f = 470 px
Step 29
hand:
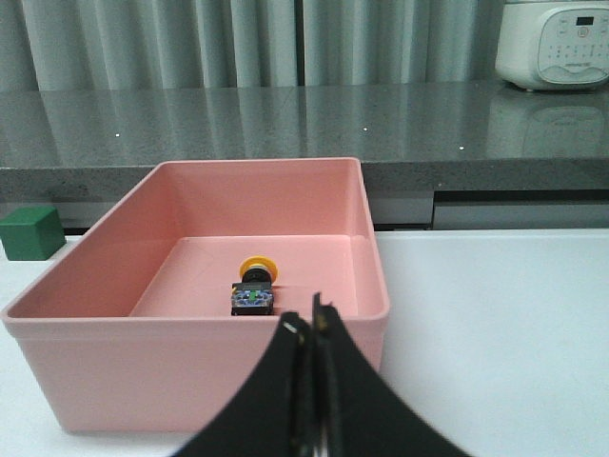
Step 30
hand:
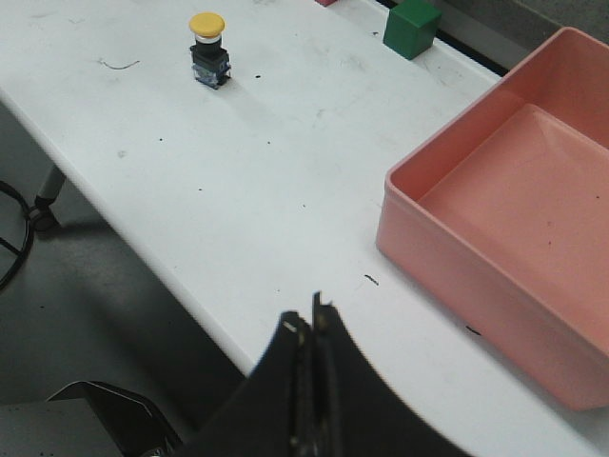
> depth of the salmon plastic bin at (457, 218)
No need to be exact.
48 cm.
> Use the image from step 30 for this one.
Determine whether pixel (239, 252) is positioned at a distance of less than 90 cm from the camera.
Yes.
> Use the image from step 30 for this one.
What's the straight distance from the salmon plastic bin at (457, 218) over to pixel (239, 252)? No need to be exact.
22 cm.
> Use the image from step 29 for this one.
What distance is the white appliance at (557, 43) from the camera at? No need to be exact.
88 cm.
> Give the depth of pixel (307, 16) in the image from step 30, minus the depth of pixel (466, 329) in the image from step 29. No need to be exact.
23 cm.
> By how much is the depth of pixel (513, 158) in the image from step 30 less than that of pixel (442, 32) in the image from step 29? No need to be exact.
60 cm.
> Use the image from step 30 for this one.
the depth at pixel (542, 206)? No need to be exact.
50 cm.
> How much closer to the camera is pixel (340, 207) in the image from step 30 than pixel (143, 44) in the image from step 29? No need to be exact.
69 cm.
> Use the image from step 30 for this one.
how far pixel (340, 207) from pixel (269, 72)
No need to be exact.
21 cm.
